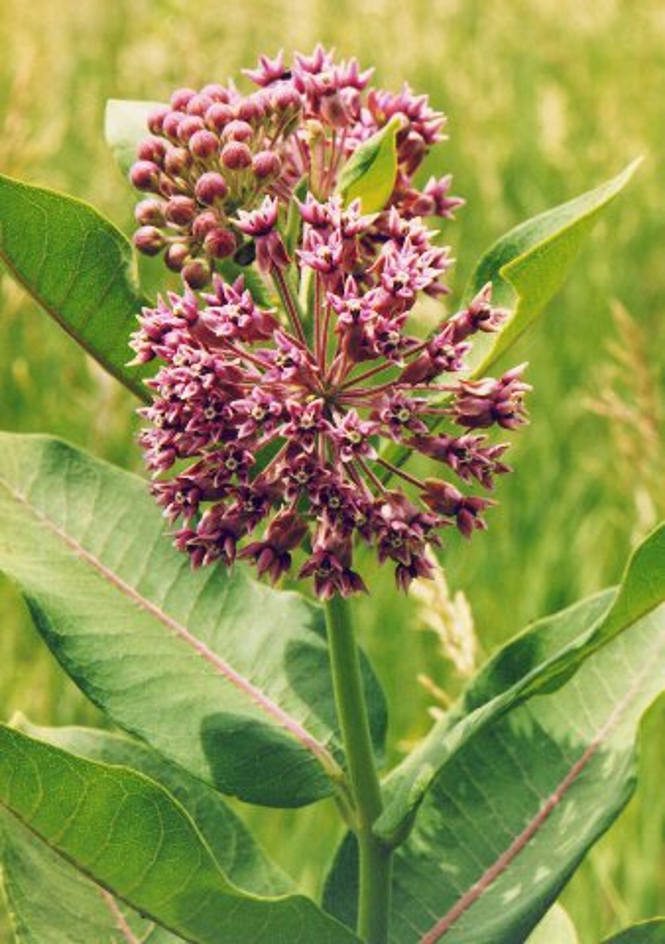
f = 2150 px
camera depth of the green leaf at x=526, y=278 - 44 cm
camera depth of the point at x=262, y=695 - 50 cm
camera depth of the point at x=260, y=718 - 49 cm
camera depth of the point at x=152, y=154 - 47 cm
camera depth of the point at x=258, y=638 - 51 cm
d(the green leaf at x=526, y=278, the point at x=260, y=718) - 12 cm
